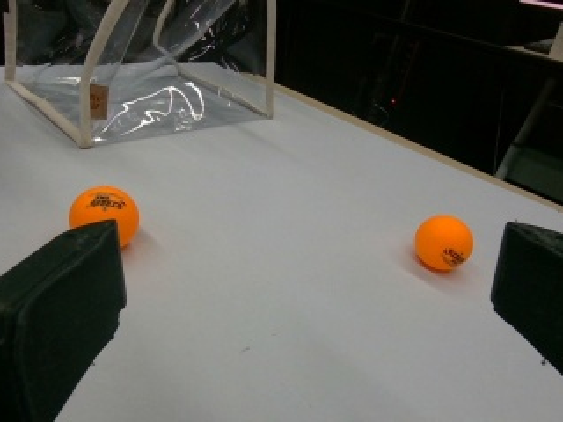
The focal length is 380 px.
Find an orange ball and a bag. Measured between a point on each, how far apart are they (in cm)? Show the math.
Orange ball: pixel (104, 203), depth ≈ 21.9 cm
Bag: pixel (168, 87), depth ≈ 54.4 cm
Difference in the image plane ≈ 18.0 cm
Depth difference = 54.4 − 21.9 = 32.5 cm
Distance = √(difference in the image plane² + depth difference²) = √(18.0² + 32.5²) = 37.2 cm
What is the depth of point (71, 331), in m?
0.063
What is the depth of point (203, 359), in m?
0.190
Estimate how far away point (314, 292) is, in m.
0.244
